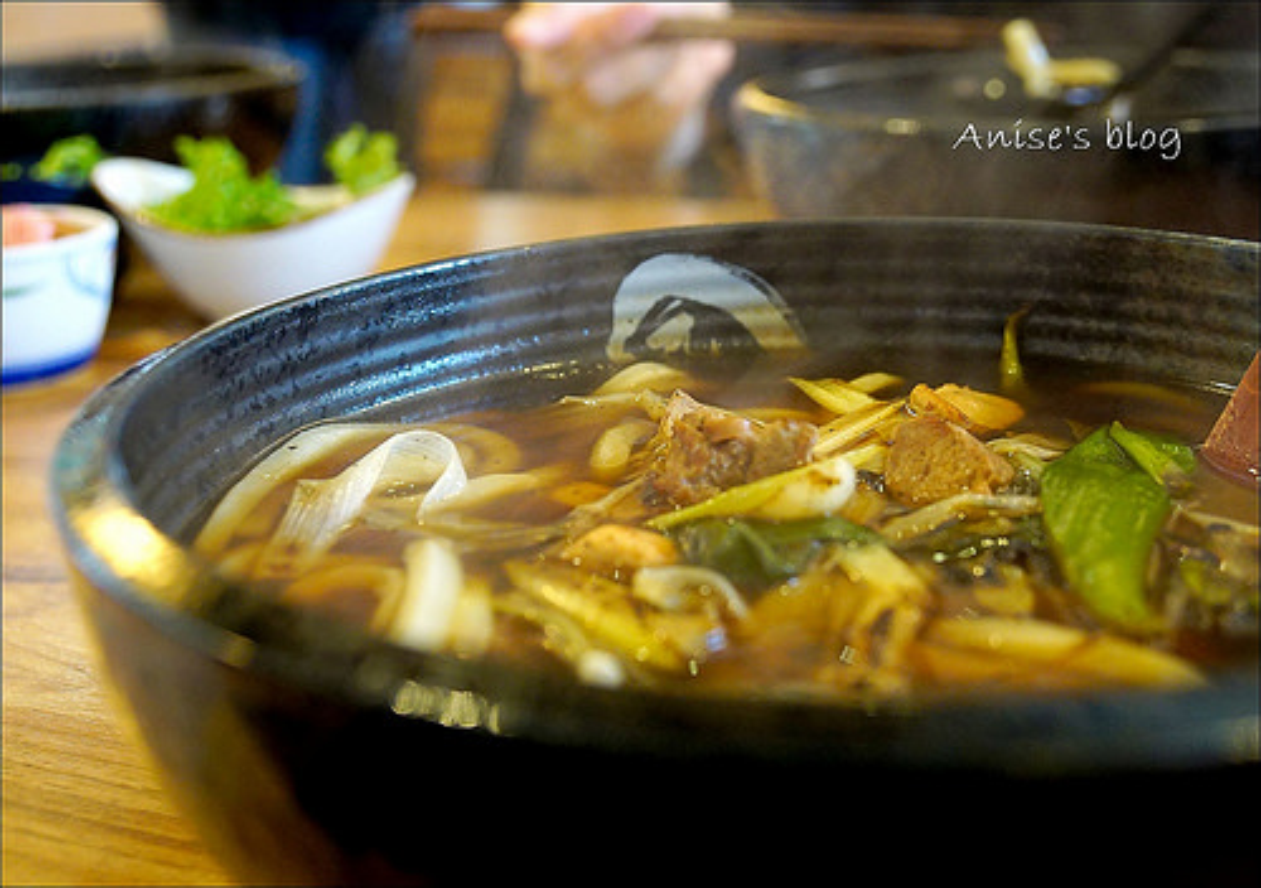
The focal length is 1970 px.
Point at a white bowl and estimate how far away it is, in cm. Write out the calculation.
Position in the image: (253, 253)
Edges: (124, 228), (384, 251)
Size in pixels = sqrt((384 - 124)**2 + (251 - 228)**2) = 261 px
Physical size ~ 8.8 cm
Distance = focal length * physical size / size in pixels = 1970 * 8.8 / 261 = 66.4 cm
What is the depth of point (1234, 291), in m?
0.420
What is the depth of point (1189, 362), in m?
0.432
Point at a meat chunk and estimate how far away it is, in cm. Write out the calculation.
Position in the image: (720, 450)
Edges: (649, 467), (815, 435)
Size in pixels = sqrt((815 - 649)**2 + (467 - 435)**2) = 169 px
Physical size ~ 3.3 cm
Distance = focal length * physical size / size in pixels = 1970 * 3.3 / 169 = 38.5 cm
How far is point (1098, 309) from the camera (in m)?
0.443
